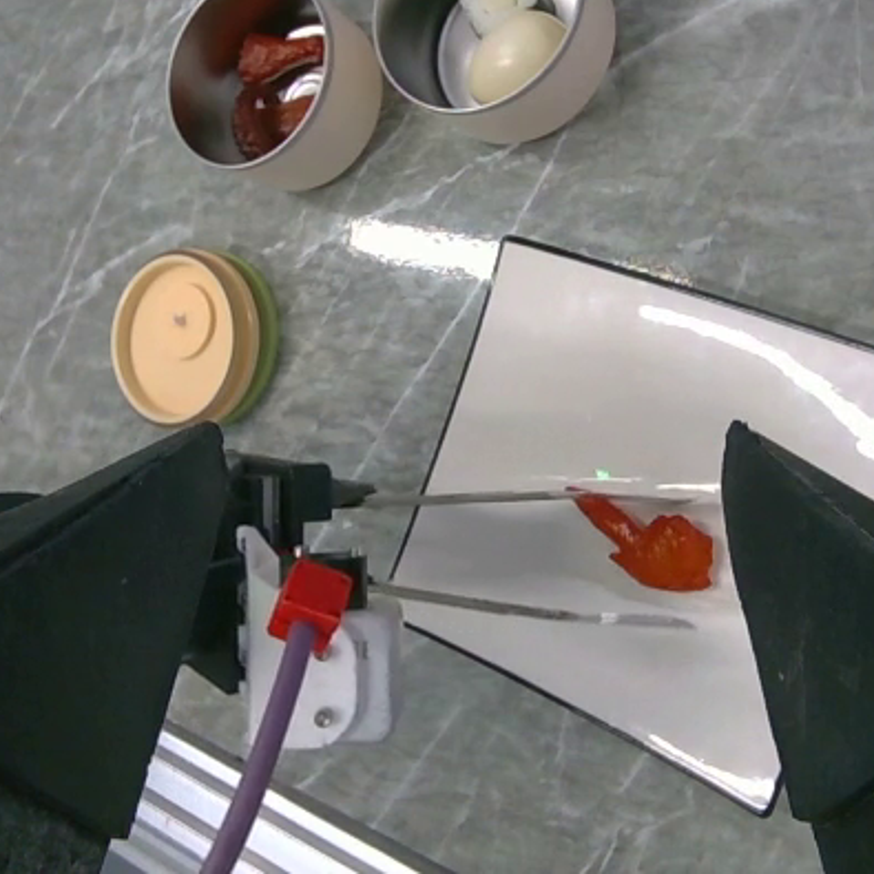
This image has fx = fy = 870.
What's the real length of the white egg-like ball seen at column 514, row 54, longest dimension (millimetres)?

56 millimetres

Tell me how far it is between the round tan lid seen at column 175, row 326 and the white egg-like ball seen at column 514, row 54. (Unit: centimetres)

27 centimetres

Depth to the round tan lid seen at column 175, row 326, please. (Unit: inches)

21 inches

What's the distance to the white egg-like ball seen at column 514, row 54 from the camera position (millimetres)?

442 millimetres

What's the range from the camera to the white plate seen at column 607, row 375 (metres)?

0.44 metres

